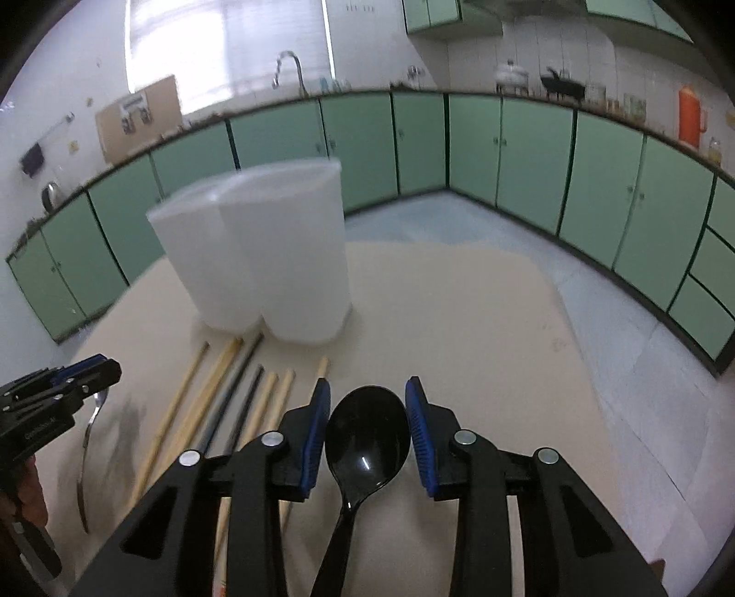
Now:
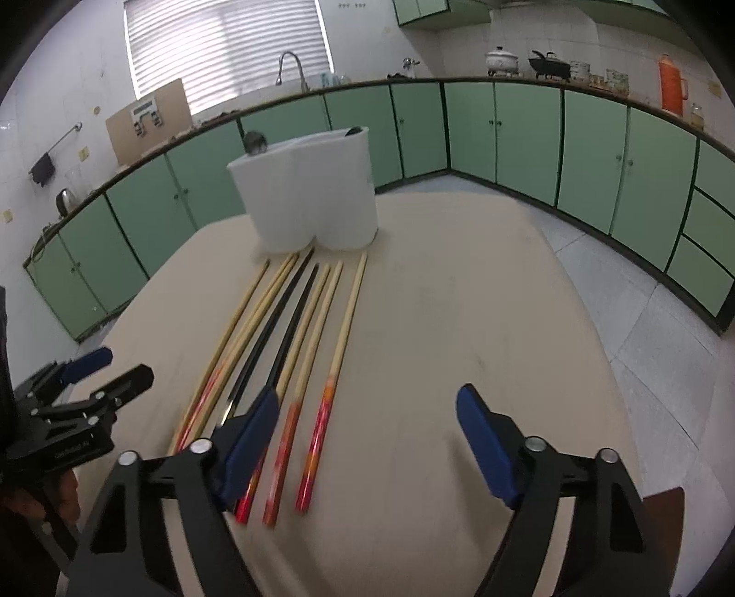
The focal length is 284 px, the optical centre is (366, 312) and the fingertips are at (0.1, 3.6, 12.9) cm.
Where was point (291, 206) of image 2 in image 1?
[228, 279]
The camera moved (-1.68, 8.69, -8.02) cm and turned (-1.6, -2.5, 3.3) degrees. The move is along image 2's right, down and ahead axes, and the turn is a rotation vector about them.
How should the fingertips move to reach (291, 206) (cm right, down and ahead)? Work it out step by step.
Match in image 1: (228, 279)
Lens distortion: too large to triangulate
Depth by eye ≈ 27.9 cm
Right of the camera ≈ -8.1 cm
Down from the camera ≈ -11.3 cm
Offset = (right, down, depth) - fingertips = (-8.1, -11.3, 27.9) - (0.1, 3.6, 12.9) = (-8.2, -14.9, 15.0) cm
If I closed now, would that point be between the fingertips? no
